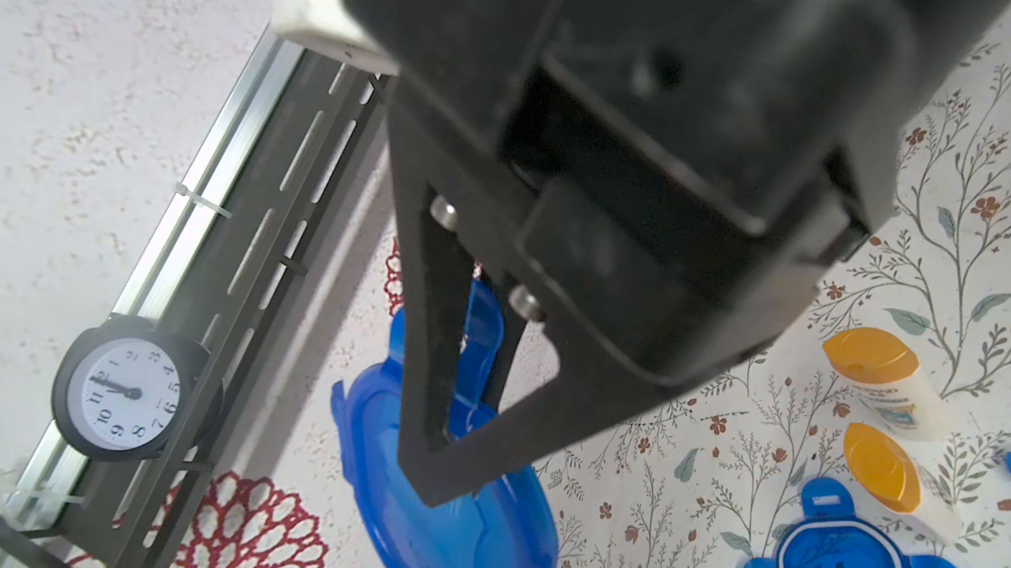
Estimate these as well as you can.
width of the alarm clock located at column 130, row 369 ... 85 millimeters
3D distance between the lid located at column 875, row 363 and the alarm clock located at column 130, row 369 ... 469 millimeters
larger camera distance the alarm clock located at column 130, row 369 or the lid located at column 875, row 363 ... the alarm clock
